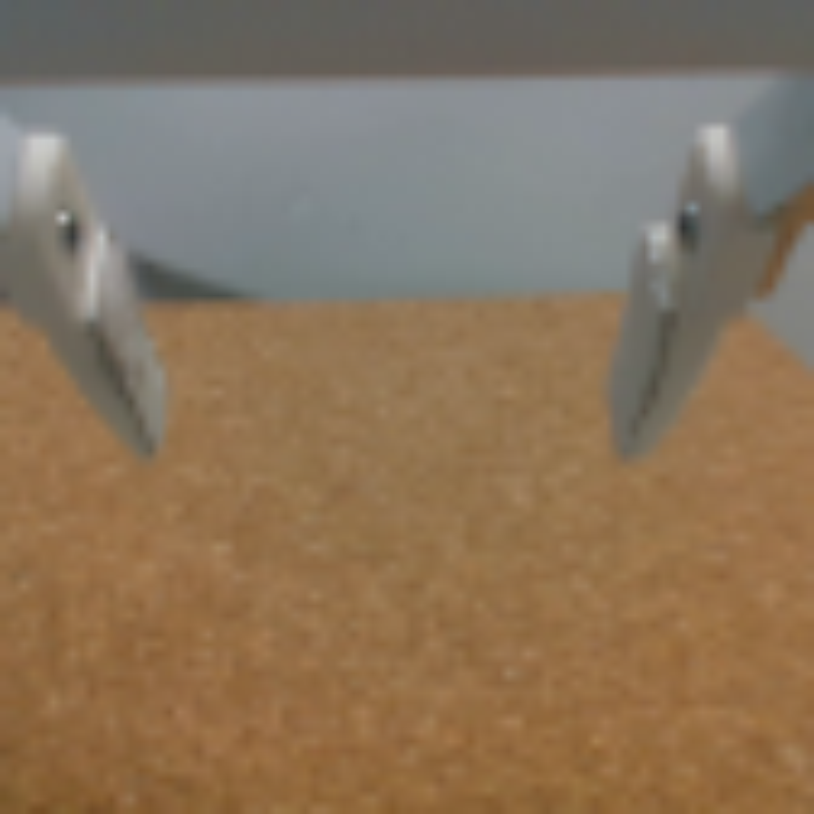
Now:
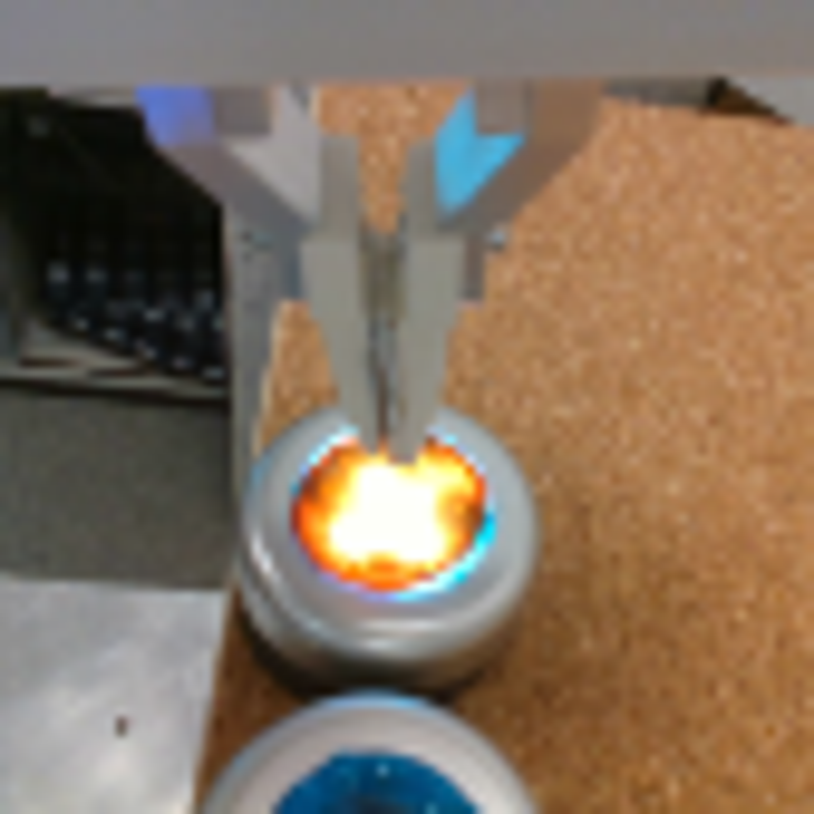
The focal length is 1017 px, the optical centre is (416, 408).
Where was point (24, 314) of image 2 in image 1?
out of view
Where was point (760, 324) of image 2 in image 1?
[231, 441]
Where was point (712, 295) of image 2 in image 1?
[190, 427]
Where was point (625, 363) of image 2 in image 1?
[107, 488]
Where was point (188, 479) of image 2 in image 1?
out of view
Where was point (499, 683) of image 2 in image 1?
out of view
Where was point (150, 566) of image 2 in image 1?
out of view
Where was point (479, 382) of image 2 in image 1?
out of view
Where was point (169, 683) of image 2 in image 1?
out of view
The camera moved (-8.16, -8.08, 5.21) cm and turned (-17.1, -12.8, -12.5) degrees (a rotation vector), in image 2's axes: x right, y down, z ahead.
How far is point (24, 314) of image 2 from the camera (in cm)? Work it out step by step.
Same point in image 1: out of view, so can't triangulate
Estimated depth ≈ 169.1 cm
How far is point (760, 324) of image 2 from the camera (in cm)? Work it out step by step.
Same point in image 1: (231, 441)
Lens distortion: small
With the camera's turn undone = (231, 441) rotated by (17.1, 12.8, 12.5) degrees = (489, 117)
Disparity in x = 489 - 760 = -271 px
Pixels from centre = 489 - 416 = 73 px
Depth = (focal length * move right - pixels from centre * move ahead) / disparity = (1017 * (-8.16) - 73 * 5.21) / (-271) = (-8298.72 - 380.33) / (-271) = -8679.05 / (-271) = 32.0 cm
